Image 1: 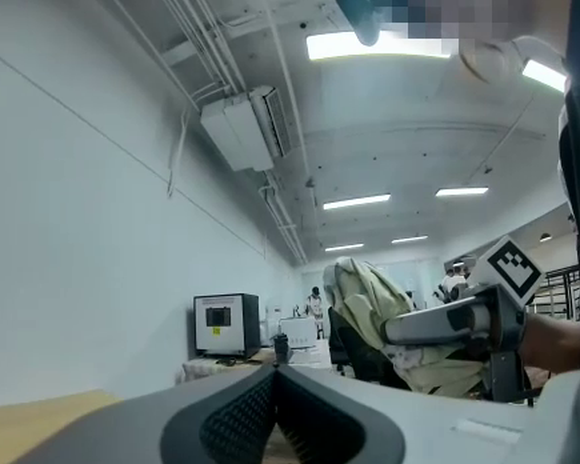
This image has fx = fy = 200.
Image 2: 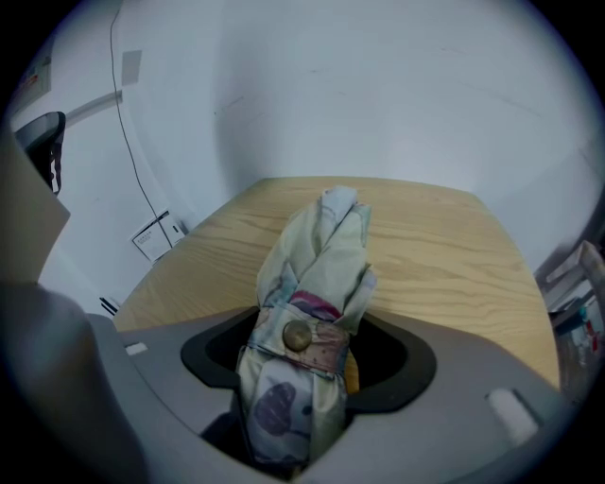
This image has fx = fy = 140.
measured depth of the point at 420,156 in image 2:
0.23 m
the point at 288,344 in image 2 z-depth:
0.05 m
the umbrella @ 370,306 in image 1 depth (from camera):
0.19 m
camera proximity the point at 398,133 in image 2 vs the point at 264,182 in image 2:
the point at 398,133 in image 2
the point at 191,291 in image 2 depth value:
0.15 m
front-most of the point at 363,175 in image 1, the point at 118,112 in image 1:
the point at 118,112 in image 1
